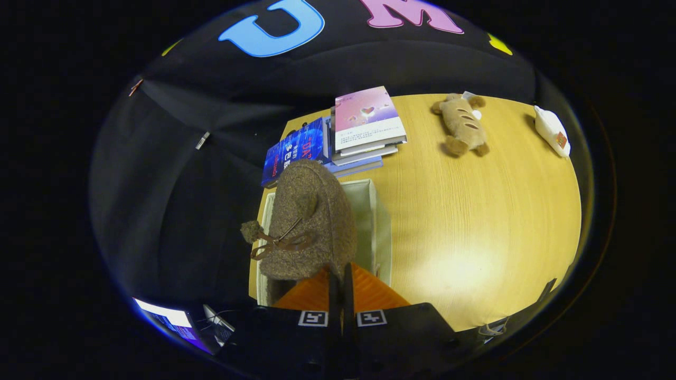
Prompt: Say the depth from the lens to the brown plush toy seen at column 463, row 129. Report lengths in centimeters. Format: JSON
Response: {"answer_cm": 30.3}

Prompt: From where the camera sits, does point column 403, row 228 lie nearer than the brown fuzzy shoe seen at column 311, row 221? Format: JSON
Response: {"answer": false}

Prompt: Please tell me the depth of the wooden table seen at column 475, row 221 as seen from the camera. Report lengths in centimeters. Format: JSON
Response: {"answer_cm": 28.7}

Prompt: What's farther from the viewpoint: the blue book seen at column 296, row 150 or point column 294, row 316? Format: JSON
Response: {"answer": "blue book seen at column 296, row 150"}

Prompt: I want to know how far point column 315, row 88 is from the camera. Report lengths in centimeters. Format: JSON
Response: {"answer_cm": 54.2}

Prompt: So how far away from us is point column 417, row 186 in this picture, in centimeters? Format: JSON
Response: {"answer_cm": 37.2}

